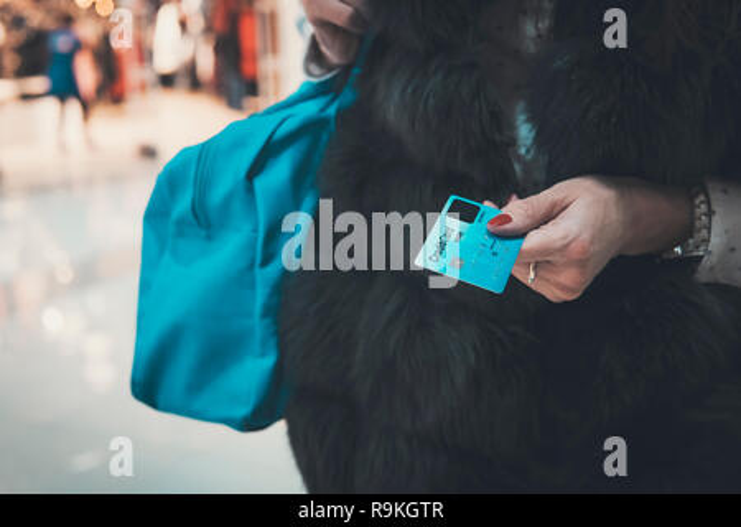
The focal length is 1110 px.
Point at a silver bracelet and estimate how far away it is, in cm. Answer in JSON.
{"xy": [697, 231], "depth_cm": 85.4}
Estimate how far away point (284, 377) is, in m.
0.985
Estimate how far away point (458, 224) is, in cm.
79.7
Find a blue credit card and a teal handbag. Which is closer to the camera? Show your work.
Blue credit card: at (470, 246), depth ≈ 79.3 cm
Teal handbag: at (228, 261), depth ≈ 96.2 cm
Compare the depths: 79.3 < 96.2
Closer to the camera: blue credit card
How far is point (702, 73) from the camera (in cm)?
81.0
